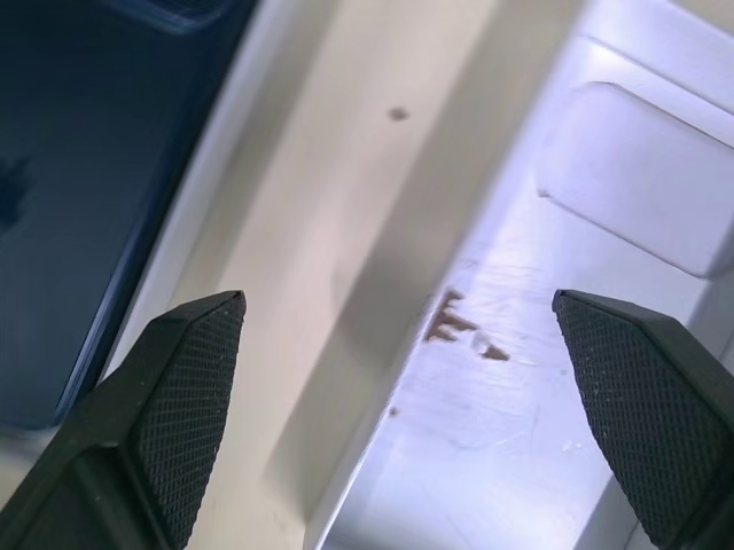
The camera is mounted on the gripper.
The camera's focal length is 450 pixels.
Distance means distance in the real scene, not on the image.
| Distance (the spot at pixel (478, 505), the spot at pixel (699, 174)) | 13.4 cm |
| range to the spot at pixel (178, 507) | 6.6 cm |
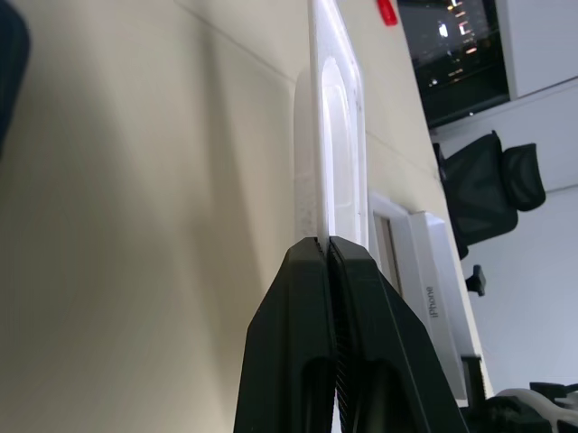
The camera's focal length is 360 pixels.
| Distance (the spot at pixel (144, 93), the spot at pixel (180, 106)) | 1.7 cm |
| range to the spot at pixel (243, 38) | 21.1 cm |
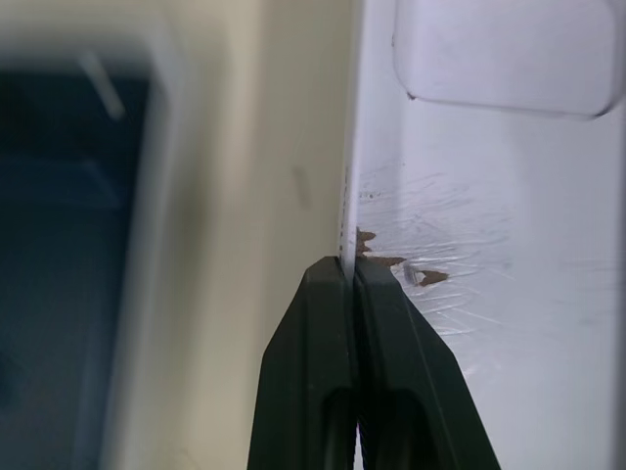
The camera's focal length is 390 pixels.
| Distance (the spot at pixel (240, 87), the spot at pixel (415, 46)) | 5.8 cm |
| range to the spot at pixel (241, 313) | 12.5 cm |
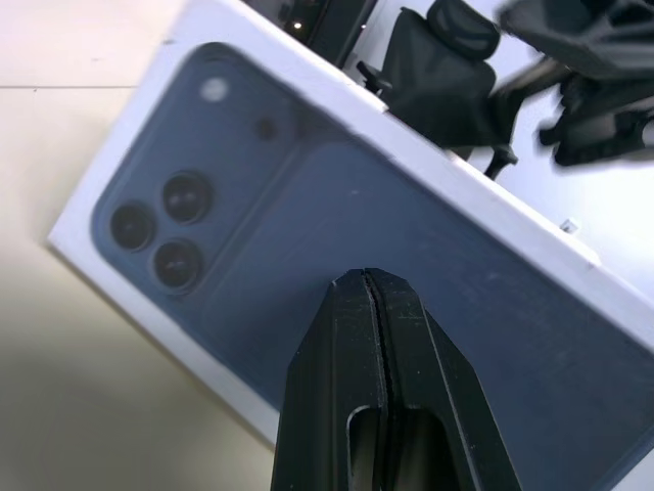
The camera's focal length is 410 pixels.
| Distance (the spot at pixel (619, 140), the spot at pixel (554, 378)) | 9.1 cm |
| range to the spot at pixel (232, 233) | 12.2 cm |
